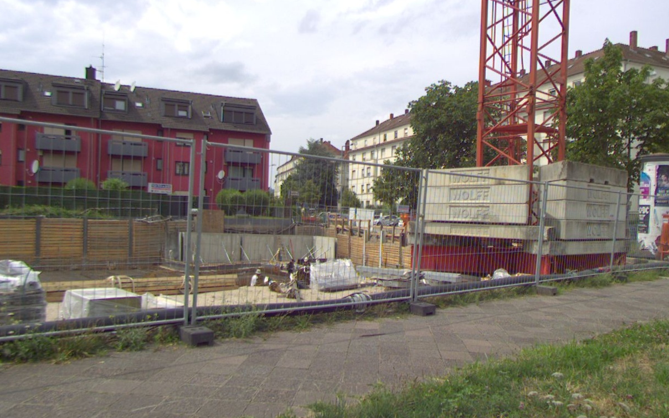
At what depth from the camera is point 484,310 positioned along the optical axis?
25.4ft

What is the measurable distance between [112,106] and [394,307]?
168ft

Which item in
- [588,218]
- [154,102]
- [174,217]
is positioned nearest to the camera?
[588,218]

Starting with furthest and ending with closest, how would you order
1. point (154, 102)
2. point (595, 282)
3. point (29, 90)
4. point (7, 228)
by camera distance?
point (154, 102) > point (29, 90) > point (7, 228) > point (595, 282)

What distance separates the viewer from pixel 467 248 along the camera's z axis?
59.3 feet

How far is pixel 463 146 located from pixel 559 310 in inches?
1131

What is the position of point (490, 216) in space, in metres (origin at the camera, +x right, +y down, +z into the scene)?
(4.47, 0.22, 15.67)

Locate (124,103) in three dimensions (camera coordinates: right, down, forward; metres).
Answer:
(-20.19, -9.74, 53.18)

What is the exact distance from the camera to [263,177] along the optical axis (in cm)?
5848

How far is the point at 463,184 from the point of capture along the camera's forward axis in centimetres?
1649

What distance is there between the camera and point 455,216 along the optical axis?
1662 centimetres

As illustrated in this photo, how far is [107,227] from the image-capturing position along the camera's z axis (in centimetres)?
3857

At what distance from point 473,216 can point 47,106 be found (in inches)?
1783

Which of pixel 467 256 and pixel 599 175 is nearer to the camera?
pixel 599 175

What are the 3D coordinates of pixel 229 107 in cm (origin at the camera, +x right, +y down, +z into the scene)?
(-1086, -1007, 5728)

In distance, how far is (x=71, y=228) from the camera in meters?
37.1

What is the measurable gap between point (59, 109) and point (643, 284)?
5019 centimetres

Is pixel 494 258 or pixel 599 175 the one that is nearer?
pixel 599 175

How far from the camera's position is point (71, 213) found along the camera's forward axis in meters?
37.9

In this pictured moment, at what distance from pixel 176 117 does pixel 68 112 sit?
9732 mm

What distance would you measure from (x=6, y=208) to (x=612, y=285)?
3707cm

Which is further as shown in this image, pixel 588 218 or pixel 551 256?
pixel 551 256

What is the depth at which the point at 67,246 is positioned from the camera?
36.9m
